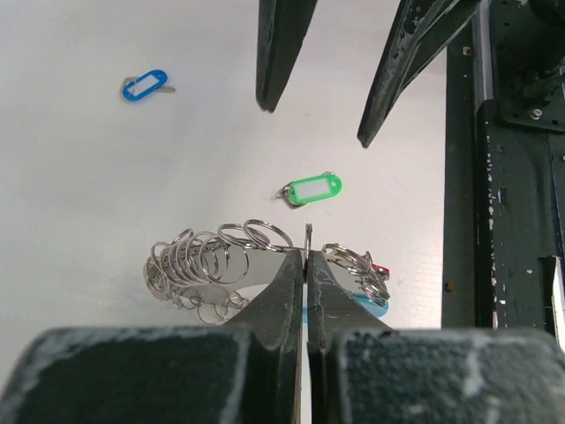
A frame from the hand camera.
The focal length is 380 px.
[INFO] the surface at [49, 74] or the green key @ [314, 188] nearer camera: The green key @ [314, 188].
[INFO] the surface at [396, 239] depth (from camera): 12.4 in.
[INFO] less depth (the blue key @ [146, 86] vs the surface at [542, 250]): The surface at [542, 250].
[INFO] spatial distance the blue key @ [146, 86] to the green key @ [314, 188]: 7.9 in.
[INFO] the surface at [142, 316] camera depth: 11.4 in.
